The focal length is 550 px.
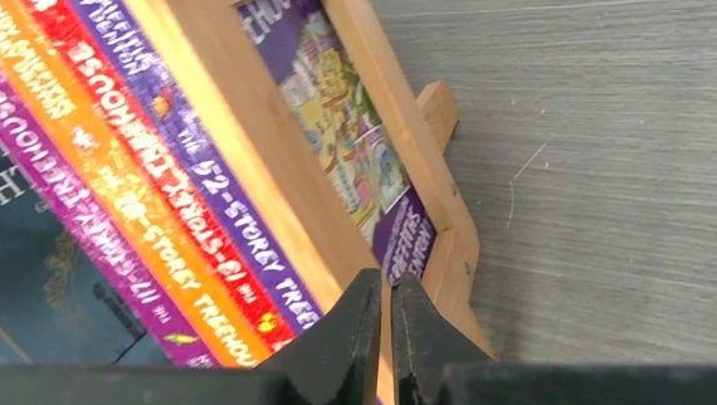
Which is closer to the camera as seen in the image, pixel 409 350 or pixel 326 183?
pixel 409 350

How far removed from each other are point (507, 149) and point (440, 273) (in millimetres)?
114

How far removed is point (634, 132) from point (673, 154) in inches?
0.96

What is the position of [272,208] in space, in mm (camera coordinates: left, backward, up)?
(27, -173, -2)

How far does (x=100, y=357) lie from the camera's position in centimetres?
28.4

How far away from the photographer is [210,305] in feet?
0.69

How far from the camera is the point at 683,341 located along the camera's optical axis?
25.9cm

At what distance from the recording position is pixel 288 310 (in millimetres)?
198

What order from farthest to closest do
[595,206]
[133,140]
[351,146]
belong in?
[595,206] > [351,146] > [133,140]

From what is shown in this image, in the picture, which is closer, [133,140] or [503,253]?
[133,140]

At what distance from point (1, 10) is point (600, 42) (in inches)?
11.73

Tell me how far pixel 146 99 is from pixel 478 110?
235mm

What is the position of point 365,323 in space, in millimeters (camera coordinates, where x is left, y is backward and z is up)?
(-1, -104, -23)

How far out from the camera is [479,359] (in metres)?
0.09

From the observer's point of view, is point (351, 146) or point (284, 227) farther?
point (351, 146)

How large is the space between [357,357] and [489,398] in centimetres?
5.7

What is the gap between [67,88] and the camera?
0.18 meters

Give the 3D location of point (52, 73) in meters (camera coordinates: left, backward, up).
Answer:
(0.098, -0.181, 0.041)

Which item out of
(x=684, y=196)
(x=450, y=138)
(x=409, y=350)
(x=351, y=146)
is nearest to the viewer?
(x=409, y=350)

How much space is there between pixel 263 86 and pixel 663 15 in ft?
0.83

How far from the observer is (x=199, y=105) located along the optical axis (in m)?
0.16

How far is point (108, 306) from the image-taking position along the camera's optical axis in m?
0.29

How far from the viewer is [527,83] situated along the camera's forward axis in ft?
1.12
